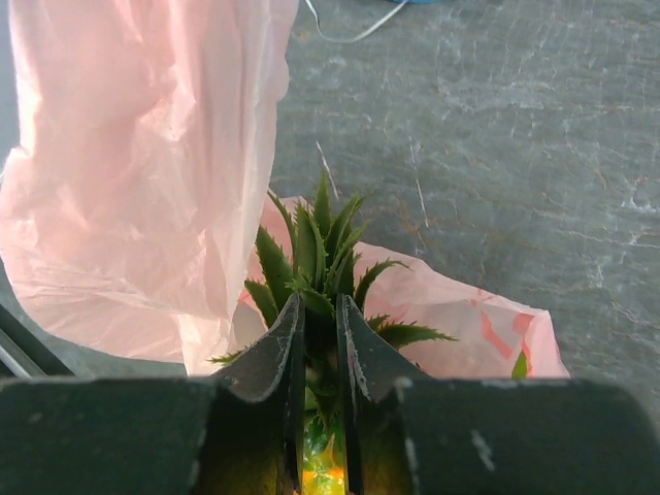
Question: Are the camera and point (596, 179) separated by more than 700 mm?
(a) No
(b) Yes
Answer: a

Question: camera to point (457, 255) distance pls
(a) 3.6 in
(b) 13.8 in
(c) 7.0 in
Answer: b

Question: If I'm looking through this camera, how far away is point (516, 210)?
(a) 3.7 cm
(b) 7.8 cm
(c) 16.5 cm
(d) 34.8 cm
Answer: d

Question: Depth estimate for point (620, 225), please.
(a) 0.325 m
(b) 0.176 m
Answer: a

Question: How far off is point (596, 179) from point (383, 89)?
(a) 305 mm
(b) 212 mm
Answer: b

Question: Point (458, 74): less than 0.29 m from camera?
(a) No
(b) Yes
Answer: a

